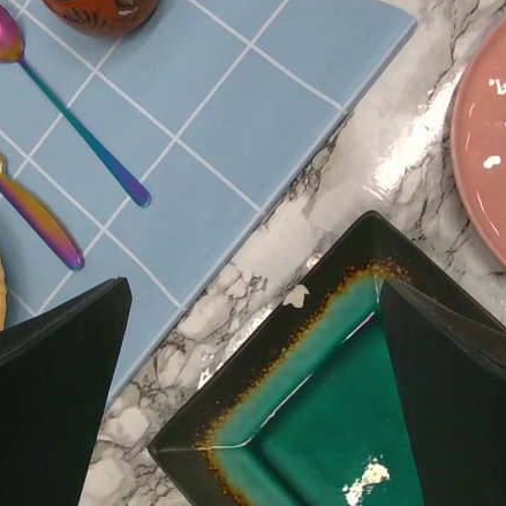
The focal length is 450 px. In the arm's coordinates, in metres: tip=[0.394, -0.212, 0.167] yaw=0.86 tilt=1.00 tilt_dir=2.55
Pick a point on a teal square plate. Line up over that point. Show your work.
Teal square plate: pixel (296, 424)
Where the gripper would land: (300, 289)
Offset right in the picture ≈ -0.006 m
Offset up in the picture ≈ -0.084 m
Picture right, in the arm's axes = (cos(yaw), sin(yaw)) = (cos(0.86), sin(0.86)) = (0.652, 0.758)
Picture up, in the arm's axes = (-sin(yaw), cos(yaw)) = (-0.758, 0.652)
Move = offset right * picture right + offset up * picture up = -0.006 * (0.652, 0.758) + (-0.084) * (-0.758, 0.652) = (0.060, -0.059) m
Goal = tip + move = (0.394, -0.212) + (0.060, -0.059) = (0.454, -0.271) m
Length of the move = sqrt(0.060^2 + (-0.059)^2) = 0.084 m
Lined up already (within 0.02 m)? 0.084 >= 0.02, so no
